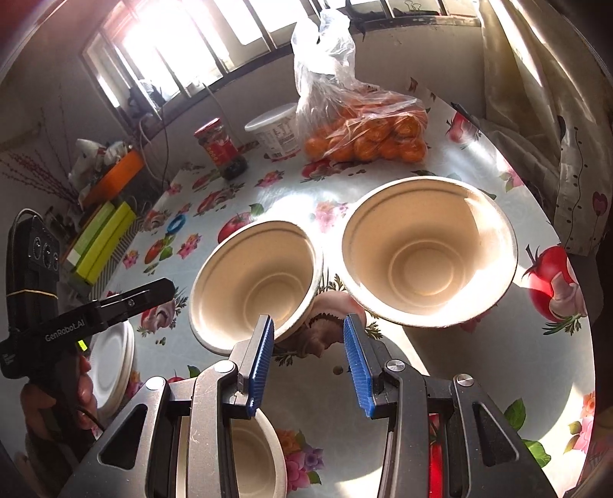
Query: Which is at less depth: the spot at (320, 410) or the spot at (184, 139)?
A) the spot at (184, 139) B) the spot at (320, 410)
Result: B)
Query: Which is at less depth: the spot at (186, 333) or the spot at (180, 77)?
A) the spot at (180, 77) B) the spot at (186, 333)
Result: B)
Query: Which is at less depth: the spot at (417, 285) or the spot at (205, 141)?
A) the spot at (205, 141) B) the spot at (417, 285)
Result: B)
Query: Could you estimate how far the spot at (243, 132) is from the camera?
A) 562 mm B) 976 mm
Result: A)
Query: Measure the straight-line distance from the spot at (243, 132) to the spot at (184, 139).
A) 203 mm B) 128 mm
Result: A)
